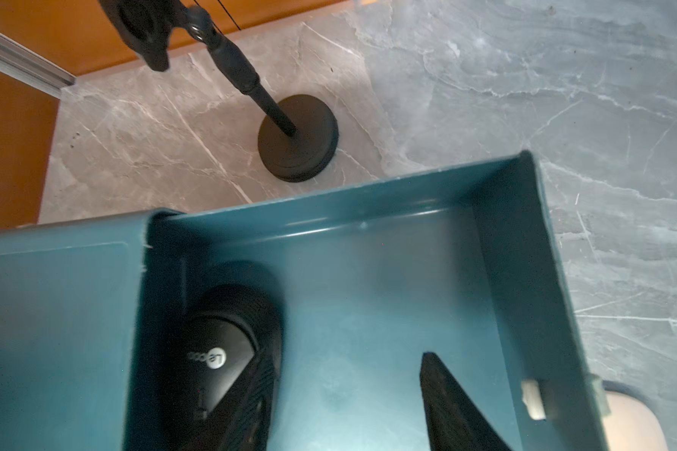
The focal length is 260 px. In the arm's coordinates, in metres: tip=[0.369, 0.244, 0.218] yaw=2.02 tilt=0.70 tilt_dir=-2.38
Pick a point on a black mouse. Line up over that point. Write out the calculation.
Black mouse: pixel (220, 338)
Where the gripper would land: (384, 331)
Offset right in the image ≈ -0.078 m
Offset up in the image ≈ 0.001 m
Image right, in the arm's axes = (cos(yaw), sin(yaw)) = (cos(2.02), sin(2.02)) = (-0.434, 0.901)
Image up, in the arm's axes = (-sin(yaw), cos(yaw)) = (-0.901, -0.434)
Move = offset right · image right + offset up · image up = -0.078 · (-0.434, 0.901) + 0.001 · (-0.901, -0.434) = (0.033, -0.071) m
New position = tip + move = (0.369, 0.244) + (0.033, -0.071) = (0.402, 0.173) m
Distance to move = √(0.033² + (-0.071)²) = 0.078 m
Lined up already (within 0.02 m)? 0.078 ≥ 0.02, so no
